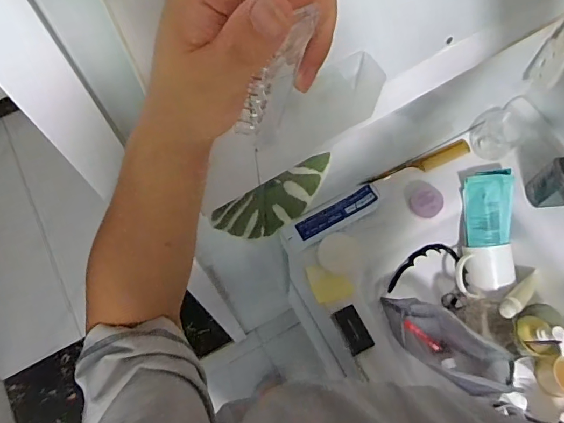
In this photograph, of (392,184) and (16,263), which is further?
(16,263)

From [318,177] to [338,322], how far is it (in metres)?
0.240

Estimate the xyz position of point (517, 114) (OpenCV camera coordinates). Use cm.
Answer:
(41.9, -17.2, 78.1)

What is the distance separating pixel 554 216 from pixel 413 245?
23.5cm

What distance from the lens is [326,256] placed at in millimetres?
716

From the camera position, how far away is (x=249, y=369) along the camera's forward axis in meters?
1.462

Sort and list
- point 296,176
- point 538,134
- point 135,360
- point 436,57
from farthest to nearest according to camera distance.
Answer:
1. point 538,134
2. point 296,176
3. point 436,57
4. point 135,360

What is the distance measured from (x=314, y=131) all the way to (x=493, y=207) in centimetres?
52.3

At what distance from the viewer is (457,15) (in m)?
0.358

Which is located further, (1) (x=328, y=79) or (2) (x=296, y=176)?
(2) (x=296, y=176)

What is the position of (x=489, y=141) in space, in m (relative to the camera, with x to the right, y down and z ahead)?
(0.369, -0.124, 0.782)

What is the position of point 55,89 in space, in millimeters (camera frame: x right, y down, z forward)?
(-138, -74, 256)

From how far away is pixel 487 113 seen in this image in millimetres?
772

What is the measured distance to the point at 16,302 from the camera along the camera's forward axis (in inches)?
65.00

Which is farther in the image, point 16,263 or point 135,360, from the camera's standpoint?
point 16,263

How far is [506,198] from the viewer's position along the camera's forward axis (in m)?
0.741

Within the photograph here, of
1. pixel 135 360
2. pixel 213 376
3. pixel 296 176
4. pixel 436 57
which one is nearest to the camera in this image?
pixel 135 360

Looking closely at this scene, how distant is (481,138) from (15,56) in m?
0.755

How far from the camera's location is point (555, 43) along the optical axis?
631 millimetres

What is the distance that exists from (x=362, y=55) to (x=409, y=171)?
1.547ft

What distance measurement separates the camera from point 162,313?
322 mm

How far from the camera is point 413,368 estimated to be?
73.2 centimetres

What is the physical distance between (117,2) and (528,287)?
79.8 cm
